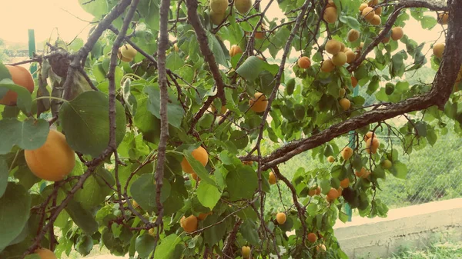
The real-world width of the green leaf at column 91, row 122 is close to 6.5 centimeters.
A gripper closing on the yellow fruit at column 51, row 158 needs an opening of about 4.2 centimeters.
Measured in 3D, the distance from the yellow fruit at column 51, row 158 to the green leaf at column 91, row 122 is 4.9 centimeters.
The yellow fruit at column 51, row 158 appears at a camera distance of 54.4 centimeters.
